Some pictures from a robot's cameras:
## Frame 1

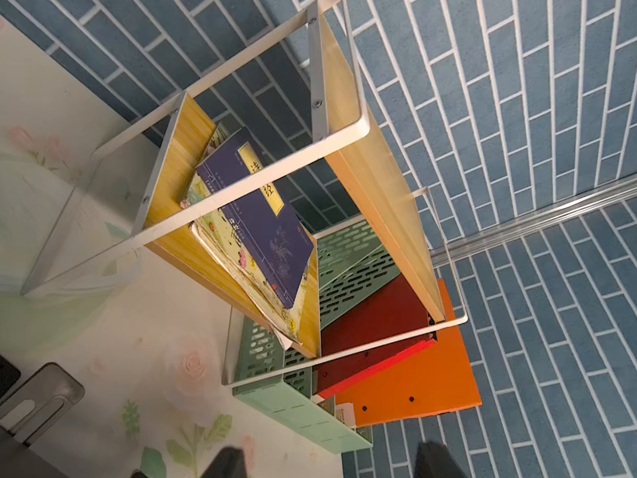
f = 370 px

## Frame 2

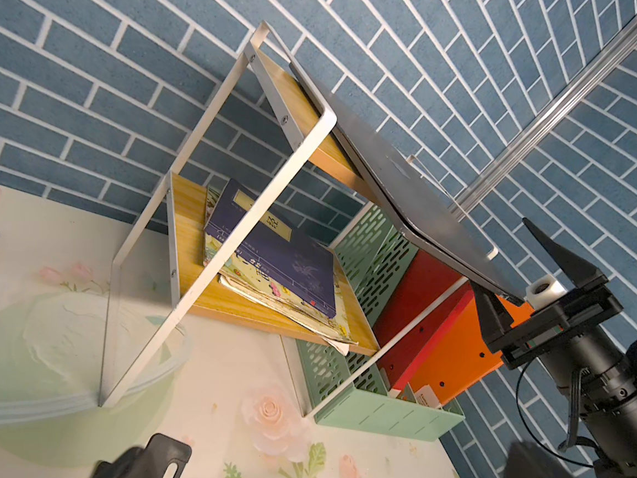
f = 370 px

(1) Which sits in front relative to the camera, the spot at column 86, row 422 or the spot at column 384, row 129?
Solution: The closer one is the spot at column 86, row 422.
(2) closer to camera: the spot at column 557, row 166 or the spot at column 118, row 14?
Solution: The spot at column 118, row 14.
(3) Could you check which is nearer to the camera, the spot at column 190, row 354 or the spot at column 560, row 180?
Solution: The spot at column 190, row 354 sits closer.
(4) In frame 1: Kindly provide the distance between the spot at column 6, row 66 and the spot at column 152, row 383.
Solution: They're about 15.1 in apart.
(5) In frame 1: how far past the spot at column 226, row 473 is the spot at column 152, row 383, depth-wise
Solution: 14.9 in, approximately.
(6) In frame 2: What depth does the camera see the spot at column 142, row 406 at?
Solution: 16.5 in or so.
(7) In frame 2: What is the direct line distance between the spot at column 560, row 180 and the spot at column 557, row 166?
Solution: It comes to 1.2 in.
